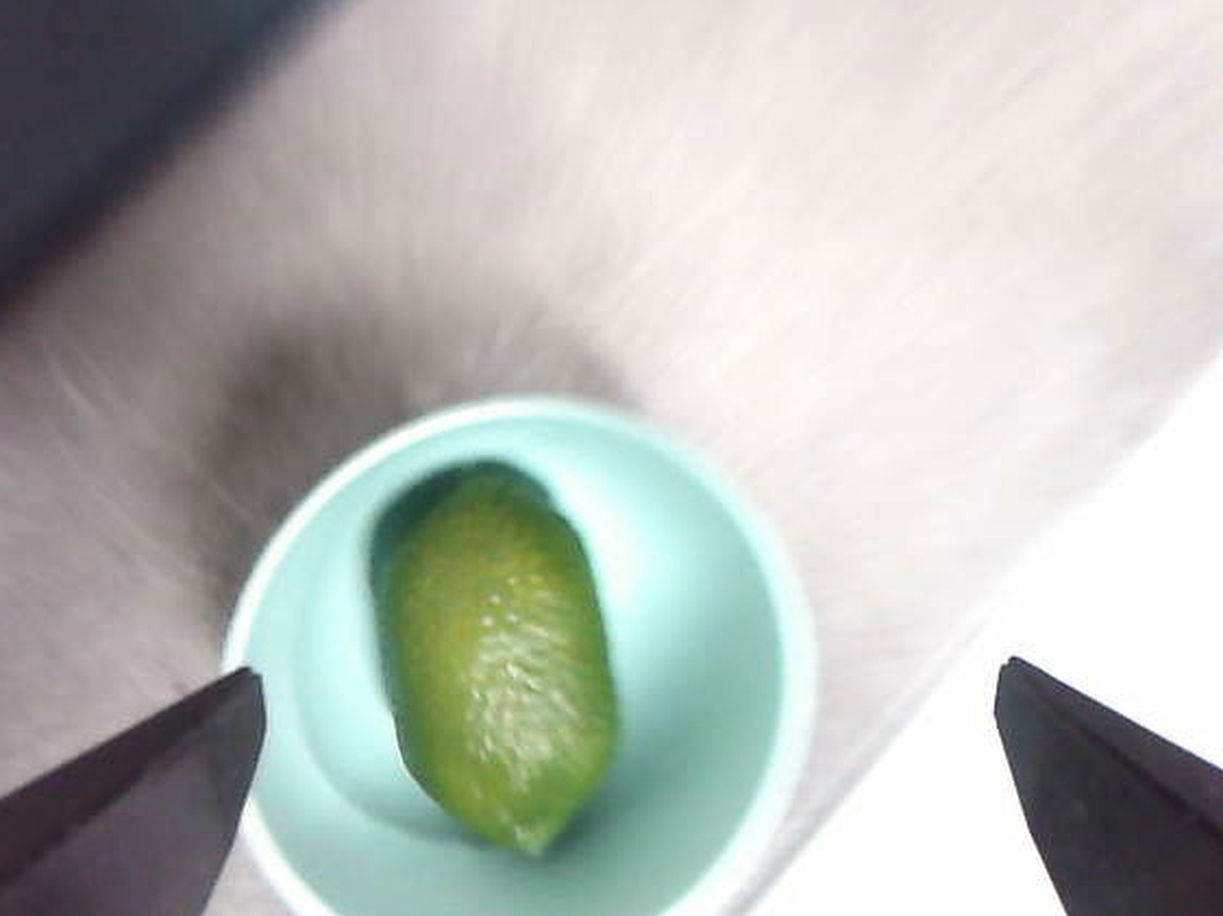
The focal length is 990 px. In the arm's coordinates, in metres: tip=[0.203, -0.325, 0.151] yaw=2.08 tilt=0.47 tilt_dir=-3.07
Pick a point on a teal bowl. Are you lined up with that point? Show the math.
Teal bowl: at (610, 884)
Going straight down, the gripper lands at: (549, 618)
Error right in the image ≈ 0.016 m
Error up in the image ≈ -0.060 m
Image right, in the arm's axes = (cos(yaw), sin(yaw)) = (cos(2.08), sin(2.08)) = (-0.487, 0.873)
Image up, in the arm's axes = (-sin(yaw), cos(yaw)) = (-0.873, -0.487)
Move = error right * image right + error up * image up = 0.016 * (-0.487, 0.873) + (-0.060) * (-0.873, -0.487) = (0.045, 0.043) m
Target = tip + move = (0.203, -0.325) + (0.045, 0.043) = (0.248, -0.282) m
Distance to move = sqrt(0.045^2 + 0.043^2) = 0.062 m
Lined up (within 0.02 m)? 0.062 >= 0.02, so no
